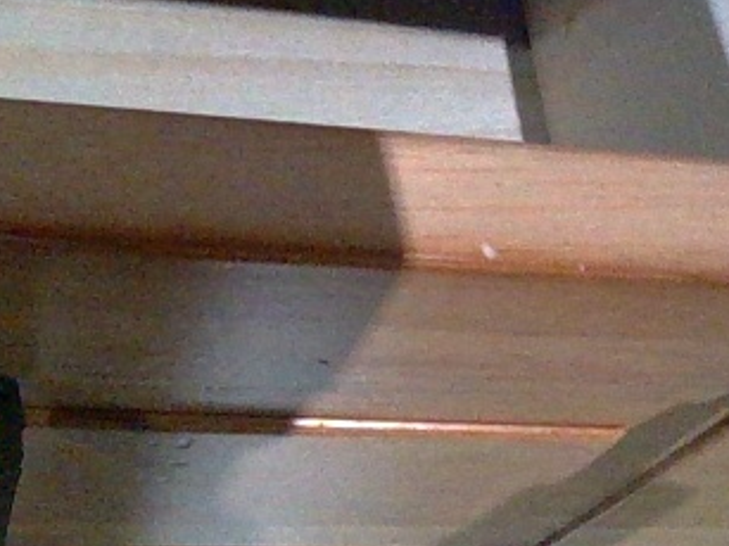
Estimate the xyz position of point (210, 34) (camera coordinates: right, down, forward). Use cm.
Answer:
(-3.8, -5.9, 22.7)

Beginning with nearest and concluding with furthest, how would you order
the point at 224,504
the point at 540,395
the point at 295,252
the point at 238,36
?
the point at 295,252 → the point at 540,395 → the point at 224,504 → the point at 238,36

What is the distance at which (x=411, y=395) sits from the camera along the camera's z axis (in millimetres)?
109

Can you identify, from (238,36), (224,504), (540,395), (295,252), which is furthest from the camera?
(238,36)

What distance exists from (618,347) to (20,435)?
0.063 metres

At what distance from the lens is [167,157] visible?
8.1 cm

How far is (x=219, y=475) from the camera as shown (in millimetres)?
130

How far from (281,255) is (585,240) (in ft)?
0.091

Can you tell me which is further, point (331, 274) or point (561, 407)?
point (561, 407)

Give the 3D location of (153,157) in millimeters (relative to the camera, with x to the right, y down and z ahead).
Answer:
(-18, -10, 80)

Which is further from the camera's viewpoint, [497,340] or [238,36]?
[238,36]

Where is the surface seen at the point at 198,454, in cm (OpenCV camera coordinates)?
(-2.1, 2.3, 12.1)

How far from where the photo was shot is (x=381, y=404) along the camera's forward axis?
0.111 metres

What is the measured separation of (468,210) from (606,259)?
0.53 inches

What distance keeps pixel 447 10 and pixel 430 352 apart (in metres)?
0.169

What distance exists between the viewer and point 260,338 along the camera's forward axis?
3.66 inches

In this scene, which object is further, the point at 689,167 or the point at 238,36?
the point at 238,36

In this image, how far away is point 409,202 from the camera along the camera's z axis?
84mm

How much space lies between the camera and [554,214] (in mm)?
87

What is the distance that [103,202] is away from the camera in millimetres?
77

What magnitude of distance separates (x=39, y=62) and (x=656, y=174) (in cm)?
16.3

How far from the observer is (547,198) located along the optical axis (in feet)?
0.287
